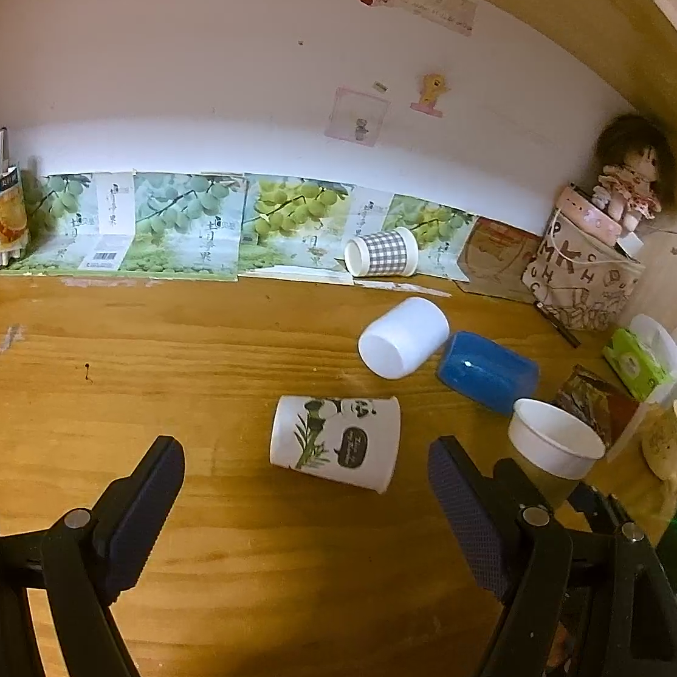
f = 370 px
Moving the panda-print cup at x=337, y=443 over to the blue cup at x=487, y=371 requires a horizontal shift in the frame to the right.
In this photo, the way the blue cup at x=487, y=371 must go, left or right, to reach the grey checked cup at x=381, y=250 is left.
Along the image's vertical axis, the white cup at x=402, y=338 is displaced from the panda-print cup at x=337, y=443 in this direction: up.
Measured along the camera's axes, the move that sends the blue cup at x=487, y=371 to where the white cup at x=402, y=338 is comes to 8.7 cm left, 3.1 cm up and 0.7 cm forward.
Pushing the grey checked cup at x=381, y=250 to the panda-print cup at x=337, y=443 moves it, in depth from the camera, closer
In image terms, the vertical direction the panda-print cup at x=337, y=443 must move to reach the grey checked cup at x=381, y=250 is up.
